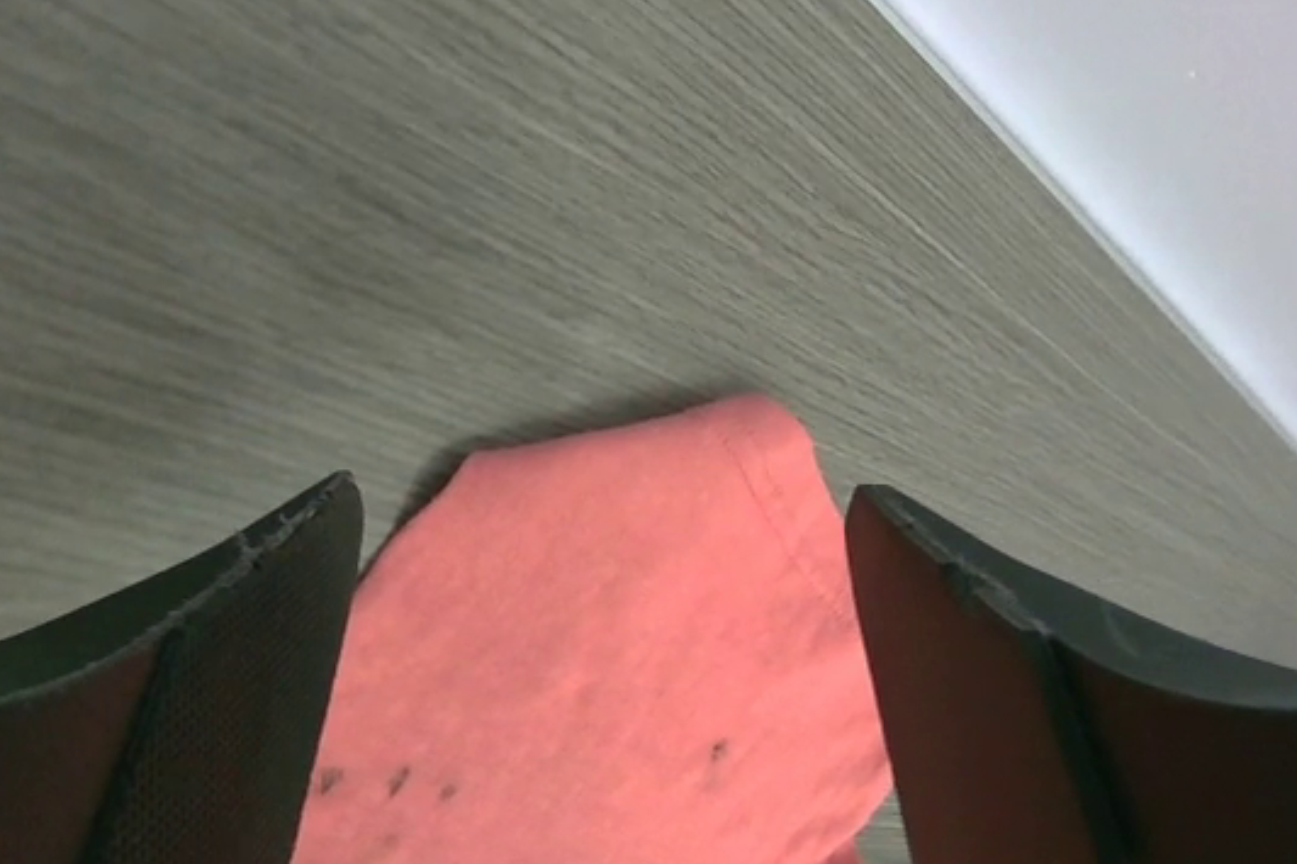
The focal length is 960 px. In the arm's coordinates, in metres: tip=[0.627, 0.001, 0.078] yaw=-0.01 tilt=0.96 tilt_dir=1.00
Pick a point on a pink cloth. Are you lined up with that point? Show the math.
Pink cloth: at (599, 743)
Going straight down, the gripper lands at: (446, 438)
Gap right in the image ≈ 0.040 m
Gap up in the image ≈ -0.079 m
Image right, in the arm's axes = (cos(yaw), sin(yaw)) = (cos(-0.01), sin(-0.01)) = (1.000, -0.010)
Image up, in the arm's axes = (-sin(yaw), cos(yaw)) = (0.010, 1.000)
Move = gap right × image right + gap up × image up = 0.040 × (1.000, -0.010) + (-0.079) × (0.010, 1.000) = (0.039, -0.079) m
Target = tip + move = (0.627, 0.001) + (0.039, -0.079) = (0.666, -0.078) m
Length of the move = √(0.039² + (-0.079)²) = 0.088 m
Lined up (within 0.02 m)? 0.088 ≥ 0.02, so no
